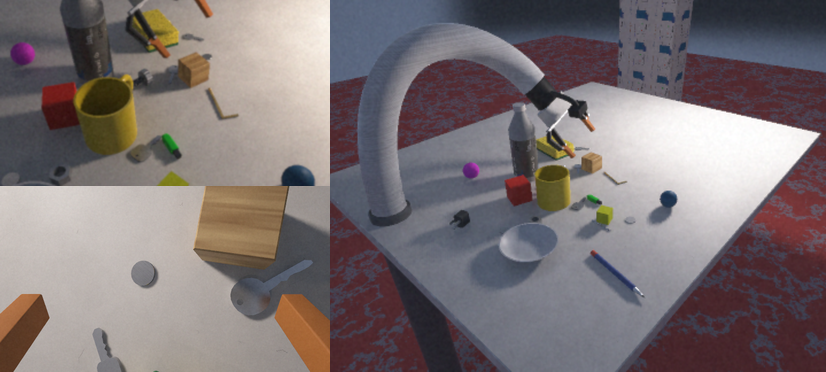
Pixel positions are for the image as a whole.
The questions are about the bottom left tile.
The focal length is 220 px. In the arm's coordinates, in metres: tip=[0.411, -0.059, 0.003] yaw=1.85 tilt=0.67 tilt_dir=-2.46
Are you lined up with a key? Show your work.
Key: pixel (260, 290)
Going straight down, the gripper lands at: (185, 302)
Offset right in the picture ≈ 0.048 m
Offset up in the picture ≈ 0.008 m
Picture right, in the arm's axes = (cos(yaw), sin(yaw)) = (cos(1.85), sin(1.85)) = (-0.276, 0.961)
Picture up, in the arm's axes = (-sin(yaw), cos(yaw)) = (-0.961, -0.276)
Move = offset right * picture right + offset up * picture up = 0.048 * (-0.276, 0.961) + 0.008 * (-0.961, -0.276) = (-0.021, 0.044) m
New position = tip + move = (0.411, -0.059) + (-0.021, 0.044) = (0.390, -0.015) m
Length of the move = sqrt((-0.021)^2 + 0.044^2) = 0.049 m
Lined up (within 0.02 m)? 0.049 >= 0.02, so no
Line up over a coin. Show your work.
Coin: pixel (143, 273)
Going straight down, the gripper lands at: (185, 302)
Offset right in the picture ≈ -0.031 m
Offset up in the picture ≈ 0.021 m
Picture right, in the arm's axes = (cos(yaw), sin(yaw)) = (cos(1.85), sin(1.85)) = (-0.276, 0.961)
Picture up, in the arm's axes = (-sin(yaw), cos(yaw)) = (-0.961, -0.276)
Move = offset right * picture right + offset up * picture up = -0.031 * (-0.276, 0.961) + 0.021 * (-0.961, -0.276) = (-0.012, -0.036) m
New position = tip + move = (0.411, -0.059) + (-0.012, -0.036) = (0.399, -0.095) m
Length of the move = sqrt((-0.012)^2 + (-0.036)^2) = 0.038 m
Lined up before moving (within 0.02 m)? 0.038 >= 0.02, so no
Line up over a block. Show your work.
Block: pixel (241, 225)
Going straight down, the gripper lands at: (185, 302)
Offset right in the picture ≈ 0.036 m
Offset up in the picture ≈ 0.040 m
Picture right, in the arm's axes = (cos(yaw), sin(yaw)) = (cos(1.85), sin(1.85)) = (-0.276, 0.961)
Picture up, in the arm's axes = (-sin(yaw), cos(yaw)) = (-0.961, -0.276)
Move = offset right * picture right + offset up * picture up = 0.036 * (-0.276, 0.961) + 0.040 * (-0.961, -0.276) = (-0.048, 0.024) m
New position = tip + move = (0.411, -0.059) + (-0.048, 0.024) = (0.363, -0.035) m
Length of the move = sqrt((-0.048)^2 + 0.024^2) = 0.054 m
Lined up before moving (within 0.02 m)? 0.054 >= 0.02, so no
